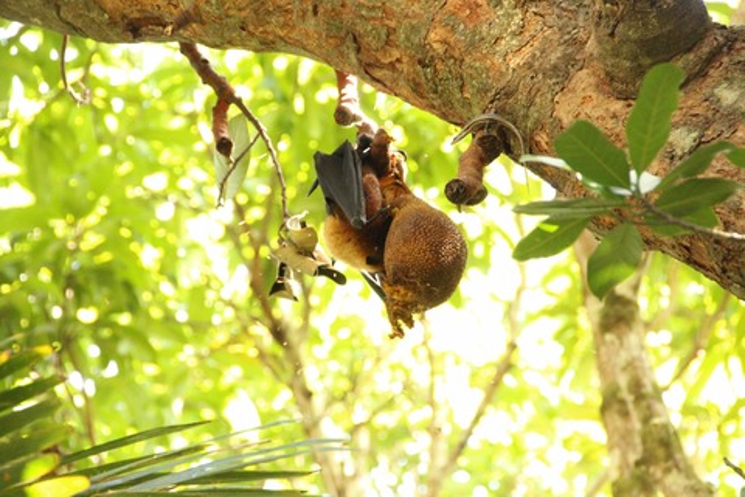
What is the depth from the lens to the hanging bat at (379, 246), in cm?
579.4
